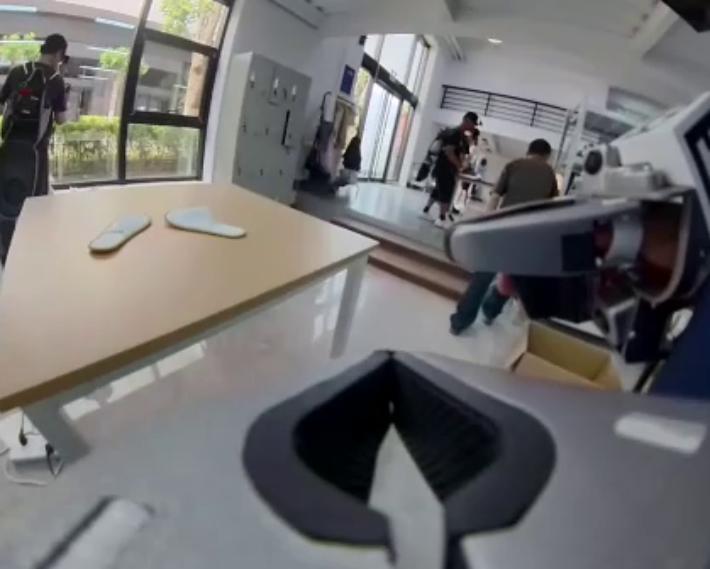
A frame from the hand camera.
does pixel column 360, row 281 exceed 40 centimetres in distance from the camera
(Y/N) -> Y
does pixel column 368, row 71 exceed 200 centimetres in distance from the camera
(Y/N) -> Y
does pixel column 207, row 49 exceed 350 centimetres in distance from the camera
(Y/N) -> N
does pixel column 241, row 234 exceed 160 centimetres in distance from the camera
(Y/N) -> N
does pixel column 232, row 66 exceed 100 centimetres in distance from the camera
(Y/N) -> Y
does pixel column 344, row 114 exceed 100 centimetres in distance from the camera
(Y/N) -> Y
